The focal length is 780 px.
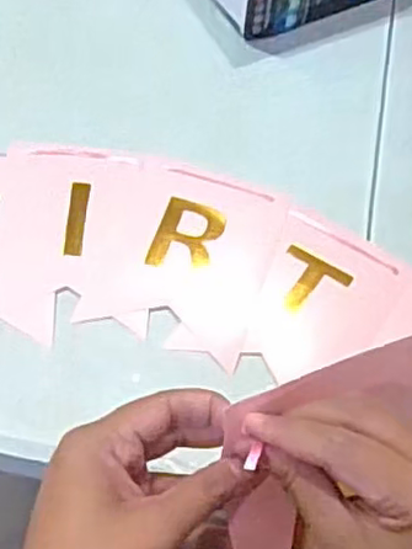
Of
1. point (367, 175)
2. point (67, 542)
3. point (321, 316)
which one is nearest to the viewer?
point (67, 542)

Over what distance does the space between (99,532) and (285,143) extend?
45.1 centimetres

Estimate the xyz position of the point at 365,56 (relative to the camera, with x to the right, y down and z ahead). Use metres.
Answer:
(0.141, -0.192, 0.720)

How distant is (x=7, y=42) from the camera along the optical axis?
2.257 ft

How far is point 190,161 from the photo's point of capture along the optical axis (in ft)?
2.133

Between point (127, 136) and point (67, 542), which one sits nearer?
point (67, 542)

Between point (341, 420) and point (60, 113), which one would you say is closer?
point (341, 420)

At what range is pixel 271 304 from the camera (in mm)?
570

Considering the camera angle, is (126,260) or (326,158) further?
(326,158)

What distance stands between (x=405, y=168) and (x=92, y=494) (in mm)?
464

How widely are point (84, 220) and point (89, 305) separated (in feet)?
0.242

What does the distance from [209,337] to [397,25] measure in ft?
1.257

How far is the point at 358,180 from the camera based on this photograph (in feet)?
2.126

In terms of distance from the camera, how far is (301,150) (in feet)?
2.192

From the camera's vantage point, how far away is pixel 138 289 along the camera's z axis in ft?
1.849

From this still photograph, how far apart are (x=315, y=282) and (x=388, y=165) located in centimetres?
13.9

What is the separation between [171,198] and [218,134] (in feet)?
0.308

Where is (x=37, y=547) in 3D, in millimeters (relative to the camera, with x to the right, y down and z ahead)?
(-63, 102, 283)

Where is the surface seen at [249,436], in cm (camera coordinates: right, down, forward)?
(1.8, 6.7, 31.9)

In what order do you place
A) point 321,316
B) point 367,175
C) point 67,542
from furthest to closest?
point 367,175 > point 321,316 > point 67,542

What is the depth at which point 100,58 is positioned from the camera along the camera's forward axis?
2.282ft

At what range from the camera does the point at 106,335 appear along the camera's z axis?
54.2 centimetres

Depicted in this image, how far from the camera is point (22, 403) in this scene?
1.683 ft
